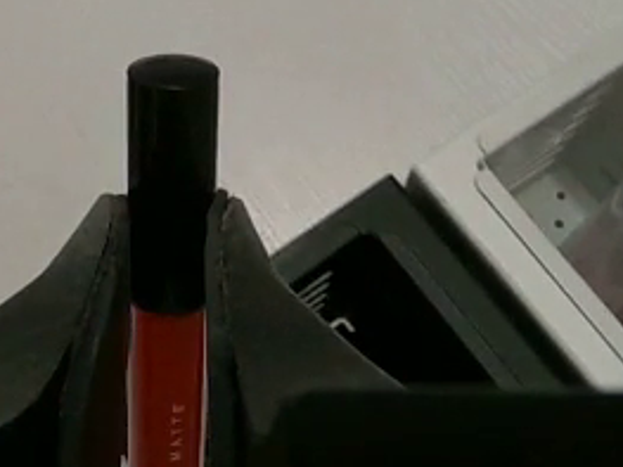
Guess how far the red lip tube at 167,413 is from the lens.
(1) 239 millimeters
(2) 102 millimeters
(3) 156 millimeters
(3)
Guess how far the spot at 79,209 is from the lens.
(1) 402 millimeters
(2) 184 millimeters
(1)
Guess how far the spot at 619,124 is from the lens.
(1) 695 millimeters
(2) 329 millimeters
(2)
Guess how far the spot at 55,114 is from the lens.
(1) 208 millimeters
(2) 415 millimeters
(2)
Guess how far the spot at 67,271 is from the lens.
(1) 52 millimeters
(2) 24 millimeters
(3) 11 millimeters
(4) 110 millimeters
(4)
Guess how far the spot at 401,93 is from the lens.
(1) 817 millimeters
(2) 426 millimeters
(2)
